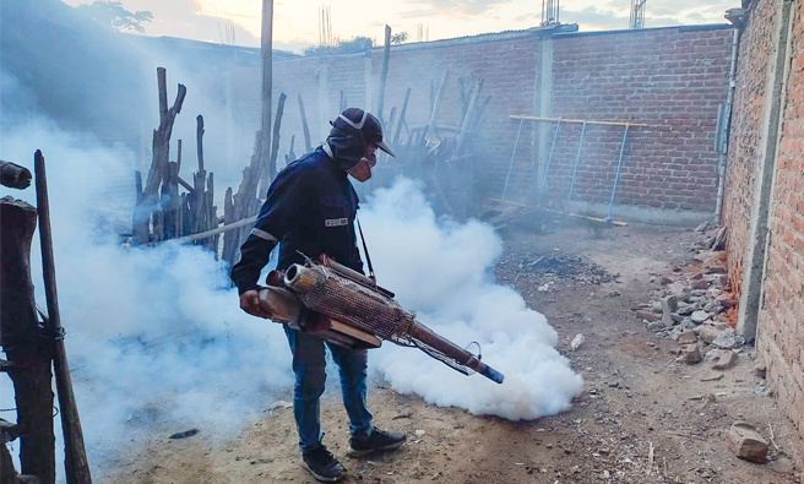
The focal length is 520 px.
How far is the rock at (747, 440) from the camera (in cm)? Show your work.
Edges: (748, 424), (748, 461)
True span ≈ 22.8 cm
Span in pixels = 461 - 424 = 37 px
Depth = focal length · true span / span in pixels = 520 · 22.8 / 37 = 320.4 cm
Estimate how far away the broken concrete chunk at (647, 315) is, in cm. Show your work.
Edges: (635, 312), (662, 318)
True span ≈ 29.9 cm
Span in pixels = √((662 - 635)² + (318 - 312)²) = 28 px
Depth = focal length · true span / span in pixels = 520 · 29.9 / 28 = 555.3 cm
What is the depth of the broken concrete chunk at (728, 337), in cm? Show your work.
Edges: (712, 341), (741, 341)
True span ≈ 26.0 cm
Span in pixels = 741 - 712 = 29 px
Depth = focal length · true span / span in pixels = 520 · 26.0 / 29 = 466.2 cm
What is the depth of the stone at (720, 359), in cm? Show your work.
Edges: (707, 360), (737, 360)
True span ≈ 24.3 cm
Span in pixels = 737 - 707 = 30 px
Depth = focal length · true span / span in pixels = 520 · 24.3 / 30 = 421.2 cm
